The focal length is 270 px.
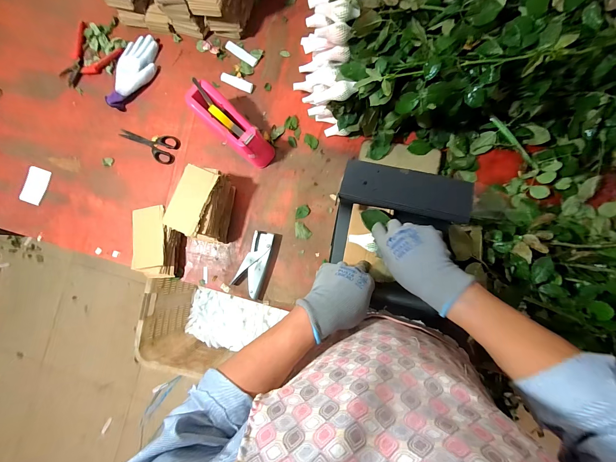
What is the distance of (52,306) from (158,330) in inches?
29.33

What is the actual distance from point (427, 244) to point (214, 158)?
53.6 cm

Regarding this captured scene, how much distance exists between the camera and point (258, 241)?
615mm

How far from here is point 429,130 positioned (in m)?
0.599

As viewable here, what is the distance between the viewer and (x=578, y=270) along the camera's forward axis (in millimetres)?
501

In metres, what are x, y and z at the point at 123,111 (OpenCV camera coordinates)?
(-0.482, -0.312, 0.702)

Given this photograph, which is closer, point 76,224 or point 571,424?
point 571,424

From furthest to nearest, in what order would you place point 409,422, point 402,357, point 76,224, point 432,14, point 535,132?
point 76,224, point 535,132, point 432,14, point 402,357, point 409,422

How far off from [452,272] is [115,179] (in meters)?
0.785

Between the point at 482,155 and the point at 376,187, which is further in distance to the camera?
the point at 482,155

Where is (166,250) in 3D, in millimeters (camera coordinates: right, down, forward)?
(-326, 45, 619)

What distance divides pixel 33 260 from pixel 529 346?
2.169 meters

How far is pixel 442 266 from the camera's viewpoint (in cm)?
35.7

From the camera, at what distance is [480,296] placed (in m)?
0.333

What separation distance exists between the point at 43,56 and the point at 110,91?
0.263 metres

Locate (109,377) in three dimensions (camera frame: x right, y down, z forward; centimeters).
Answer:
(-107.1, 78.9, 144.9)

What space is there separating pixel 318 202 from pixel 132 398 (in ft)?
5.282

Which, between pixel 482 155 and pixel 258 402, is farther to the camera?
pixel 482 155

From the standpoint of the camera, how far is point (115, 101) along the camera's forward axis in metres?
0.693

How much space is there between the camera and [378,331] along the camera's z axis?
0.373 metres

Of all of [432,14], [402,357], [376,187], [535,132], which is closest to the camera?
[402,357]

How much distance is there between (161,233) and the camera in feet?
2.007

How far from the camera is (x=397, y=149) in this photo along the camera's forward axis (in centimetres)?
59.5
